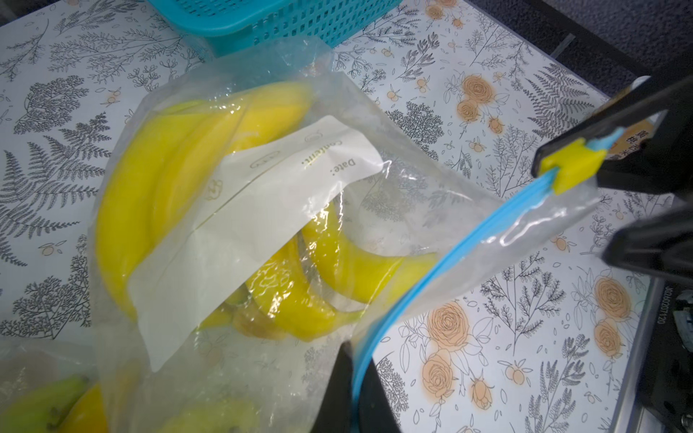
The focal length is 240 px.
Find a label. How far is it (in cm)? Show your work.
Position in the image: (273, 184)
Endpoints: (203, 191), (265, 261)
Apparent size = sqrt((265 - 203)**2 + (261 - 191)**2) = 94 px
Real size ~ 5.4 cm
Depth = focal length * real size / apparent size = 240 * 5.4 / 94 = 13.8 cm
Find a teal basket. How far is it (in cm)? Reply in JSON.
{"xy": [229, 24], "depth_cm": 16.7}
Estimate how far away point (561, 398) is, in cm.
21.2
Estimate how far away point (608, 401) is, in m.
0.216
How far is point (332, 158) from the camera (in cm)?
14.2
